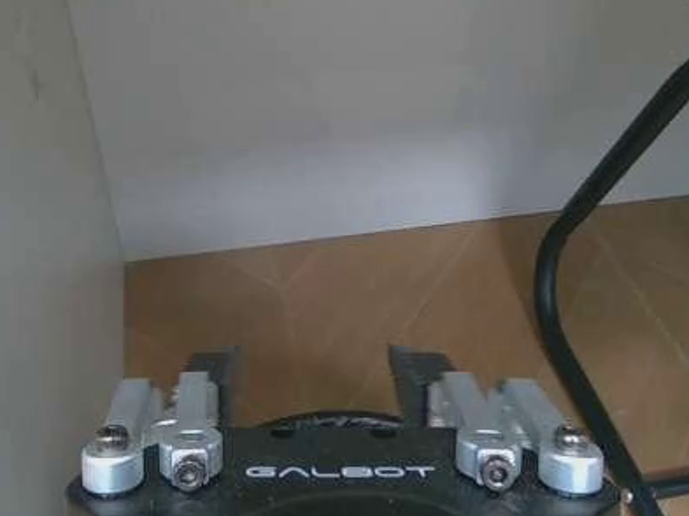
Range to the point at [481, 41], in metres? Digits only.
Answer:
0.695
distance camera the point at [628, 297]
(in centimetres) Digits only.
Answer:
83.9
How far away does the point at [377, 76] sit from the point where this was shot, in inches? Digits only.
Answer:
27.7
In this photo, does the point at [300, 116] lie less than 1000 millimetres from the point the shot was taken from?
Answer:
yes
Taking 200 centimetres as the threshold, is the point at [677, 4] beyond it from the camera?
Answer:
no
